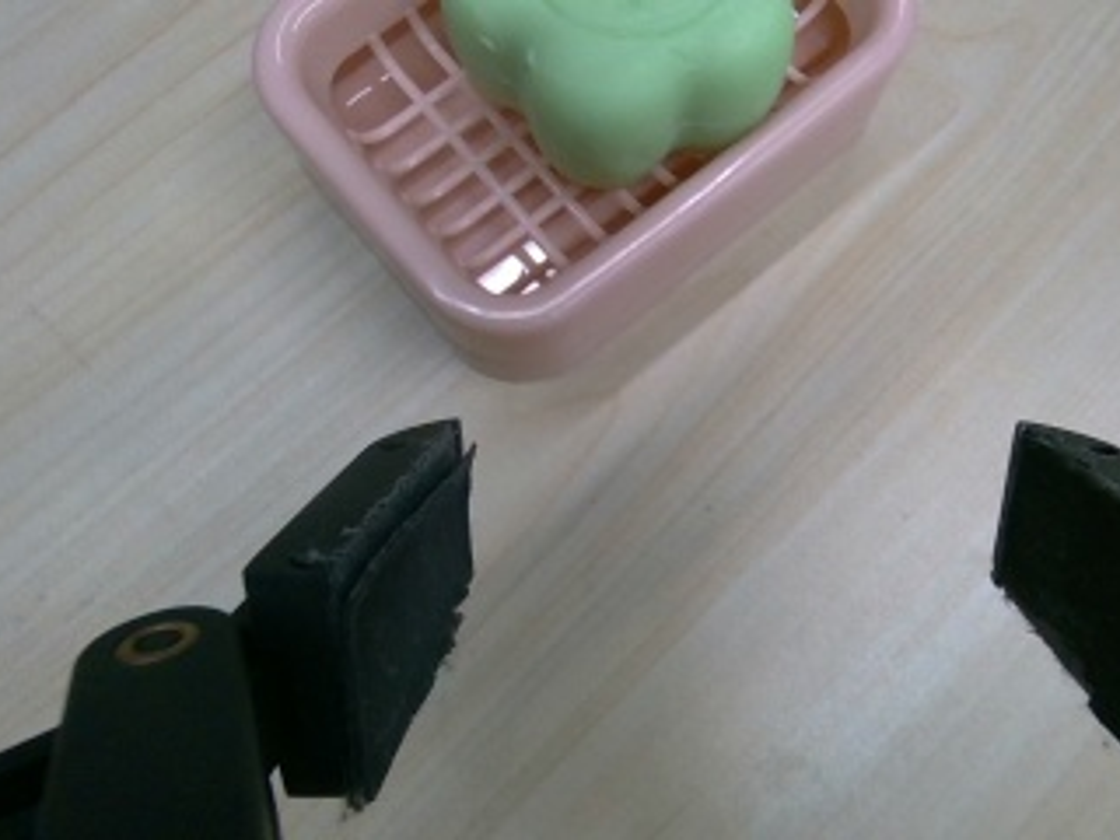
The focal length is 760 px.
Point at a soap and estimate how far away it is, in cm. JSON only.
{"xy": [624, 68], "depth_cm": 12.8}
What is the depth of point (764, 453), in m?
0.172
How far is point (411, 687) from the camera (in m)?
0.077
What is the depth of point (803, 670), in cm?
16.5
